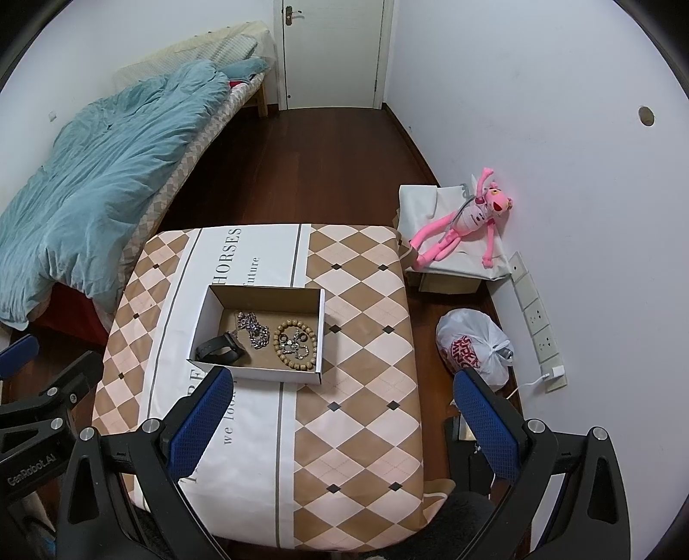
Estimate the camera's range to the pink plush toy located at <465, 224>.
82.1 centimeters.

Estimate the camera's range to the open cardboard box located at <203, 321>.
34.8 centimeters.

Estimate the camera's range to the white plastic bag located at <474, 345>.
67.8 centimeters.

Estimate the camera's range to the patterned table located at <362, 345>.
40.1 centimeters.

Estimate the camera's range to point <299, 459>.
30.7 centimeters.

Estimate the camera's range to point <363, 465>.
30.6 centimeters.

